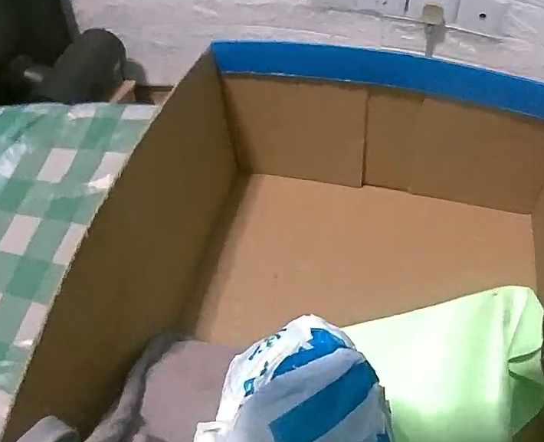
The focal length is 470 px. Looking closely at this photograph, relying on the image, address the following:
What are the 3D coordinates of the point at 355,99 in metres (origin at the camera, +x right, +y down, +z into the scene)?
(0.048, -0.075, 0.275)

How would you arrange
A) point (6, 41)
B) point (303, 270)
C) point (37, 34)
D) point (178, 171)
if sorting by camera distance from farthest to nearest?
point (37, 34) → point (6, 41) → point (303, 270) → point (178, 171)

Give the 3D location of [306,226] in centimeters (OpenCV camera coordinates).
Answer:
(2.2, 0.3, 31.1)

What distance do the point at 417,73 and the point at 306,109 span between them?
73 mm

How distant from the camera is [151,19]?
871 millimetres

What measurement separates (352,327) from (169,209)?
118 mm

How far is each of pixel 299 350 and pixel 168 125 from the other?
6.98 inches

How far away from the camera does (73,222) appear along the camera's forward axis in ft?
1.12

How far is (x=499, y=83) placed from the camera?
0.763 feet

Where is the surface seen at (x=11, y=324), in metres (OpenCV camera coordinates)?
(-0.185, 0.062, 0.291)

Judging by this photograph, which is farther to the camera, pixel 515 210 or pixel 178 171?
pixel 515 210

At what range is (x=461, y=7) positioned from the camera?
0.70m

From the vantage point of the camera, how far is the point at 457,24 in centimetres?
73.1

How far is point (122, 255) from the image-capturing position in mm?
205

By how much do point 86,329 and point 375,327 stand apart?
15.2 cm

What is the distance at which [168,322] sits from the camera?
254 mm

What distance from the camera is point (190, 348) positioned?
22.3cm

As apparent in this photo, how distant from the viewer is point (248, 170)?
0.34 metres

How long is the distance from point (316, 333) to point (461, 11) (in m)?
0.79

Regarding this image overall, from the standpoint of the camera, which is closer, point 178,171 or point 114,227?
point 114,227

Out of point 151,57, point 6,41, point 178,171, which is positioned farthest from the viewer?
point 151,57

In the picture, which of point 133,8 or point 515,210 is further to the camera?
point 133,8

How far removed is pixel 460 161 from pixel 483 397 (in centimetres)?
15.0
